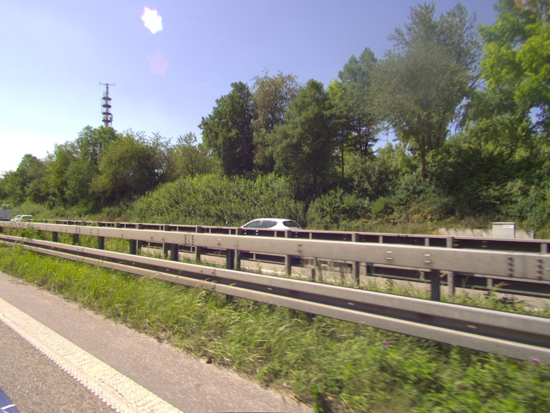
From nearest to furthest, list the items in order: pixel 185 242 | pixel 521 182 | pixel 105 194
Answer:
pixel 185 242
pixel 521 182
pixel 105 194

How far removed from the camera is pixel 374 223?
90.0ft

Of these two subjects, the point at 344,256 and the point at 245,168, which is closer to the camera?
the point at 344,256

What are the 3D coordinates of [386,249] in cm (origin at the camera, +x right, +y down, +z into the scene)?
(104, 39, 328)

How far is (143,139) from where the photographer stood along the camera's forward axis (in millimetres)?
63002

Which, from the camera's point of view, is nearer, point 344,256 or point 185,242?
point 344,256

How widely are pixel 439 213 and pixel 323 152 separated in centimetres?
1166

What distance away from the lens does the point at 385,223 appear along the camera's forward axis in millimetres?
27087

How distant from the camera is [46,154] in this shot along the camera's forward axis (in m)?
70.4

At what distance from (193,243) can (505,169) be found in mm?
21859

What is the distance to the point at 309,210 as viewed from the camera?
3146 cm

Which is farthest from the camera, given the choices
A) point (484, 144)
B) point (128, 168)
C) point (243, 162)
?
point (128, 168)

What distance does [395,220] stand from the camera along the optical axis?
26914mm

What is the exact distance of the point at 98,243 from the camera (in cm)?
827

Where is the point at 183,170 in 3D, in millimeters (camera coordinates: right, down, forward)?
(-15518, -5802, 56711)

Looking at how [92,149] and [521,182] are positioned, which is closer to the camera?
[521,182]

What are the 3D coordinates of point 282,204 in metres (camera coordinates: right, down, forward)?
(0.63, -0.13, 31.48)

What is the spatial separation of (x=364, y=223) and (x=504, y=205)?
29.7 ft

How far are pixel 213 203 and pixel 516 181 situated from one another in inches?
1050

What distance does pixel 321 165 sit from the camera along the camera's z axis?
32.6m

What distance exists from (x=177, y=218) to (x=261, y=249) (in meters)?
26.6

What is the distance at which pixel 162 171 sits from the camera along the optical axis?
59523mm

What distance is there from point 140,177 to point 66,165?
80.6ft
